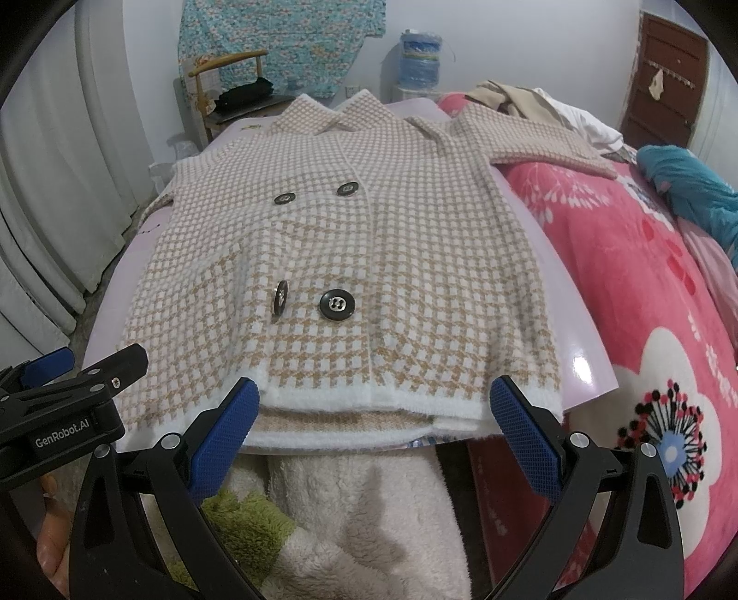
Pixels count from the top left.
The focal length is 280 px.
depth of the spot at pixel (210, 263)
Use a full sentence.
Looking through the camera, the spot at pixel (210, 263) is about 247 mm away.
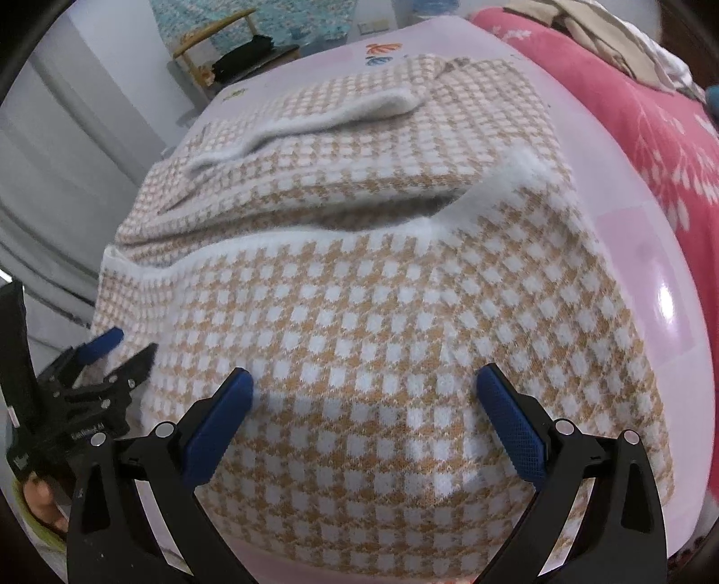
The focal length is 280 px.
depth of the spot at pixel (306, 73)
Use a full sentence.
Looking through the camera, the spot at pixel (306, 73) is about 350 mm away.
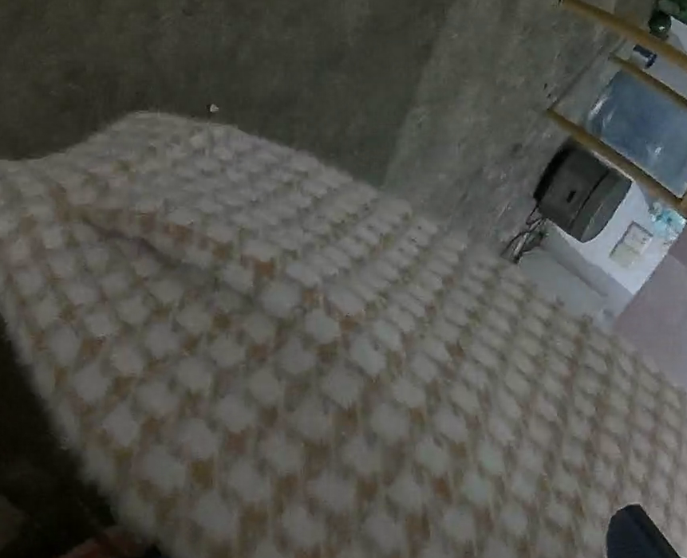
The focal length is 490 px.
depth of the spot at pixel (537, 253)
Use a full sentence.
Looking through the camera, the spot at pixel (537, 253) is about 1790 mm away.
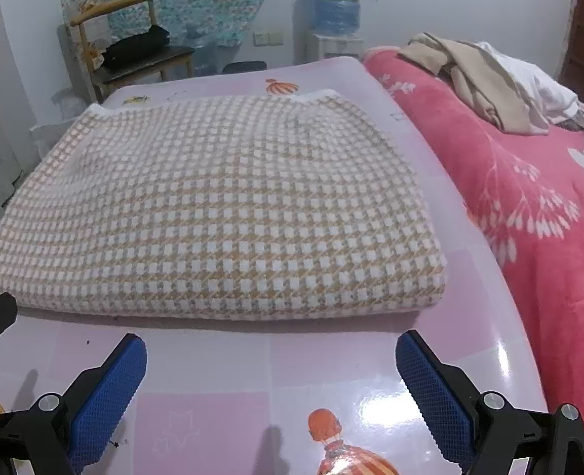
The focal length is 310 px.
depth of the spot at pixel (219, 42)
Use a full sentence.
Looking through the camera, the spot at pixel (219, 42) is about 1522 mm away.
